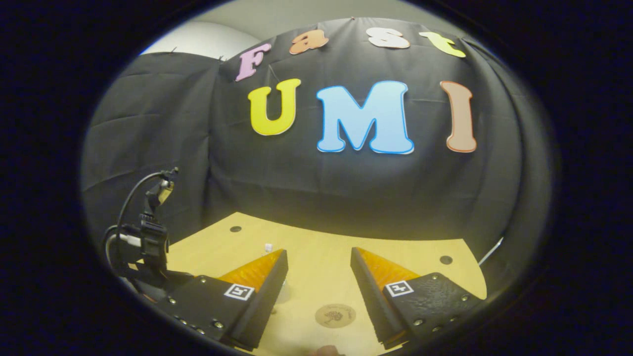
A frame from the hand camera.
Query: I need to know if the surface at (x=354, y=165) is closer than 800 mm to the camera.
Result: Yes
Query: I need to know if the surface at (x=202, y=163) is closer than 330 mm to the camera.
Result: No
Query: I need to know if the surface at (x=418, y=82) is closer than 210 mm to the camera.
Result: No
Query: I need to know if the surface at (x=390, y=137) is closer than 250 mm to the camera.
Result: No
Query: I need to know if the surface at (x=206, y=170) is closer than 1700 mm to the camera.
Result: Yes
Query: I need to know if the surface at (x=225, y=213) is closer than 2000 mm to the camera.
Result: Yes
